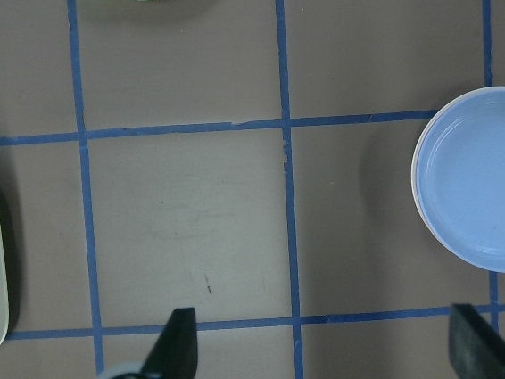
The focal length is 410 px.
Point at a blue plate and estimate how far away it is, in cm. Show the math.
Pixel: (491, 176)
Edge pixels: (491, 87), (491, 269)
Span in pixels = 269 - 87 = 182 px
True span ~ 20.8 cm
Depth = focal length * true span / span in pixels = 410 * 20.8 / 182 = 46.9 cm
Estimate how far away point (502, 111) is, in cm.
47.9
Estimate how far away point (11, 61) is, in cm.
48.7
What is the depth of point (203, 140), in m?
0.493
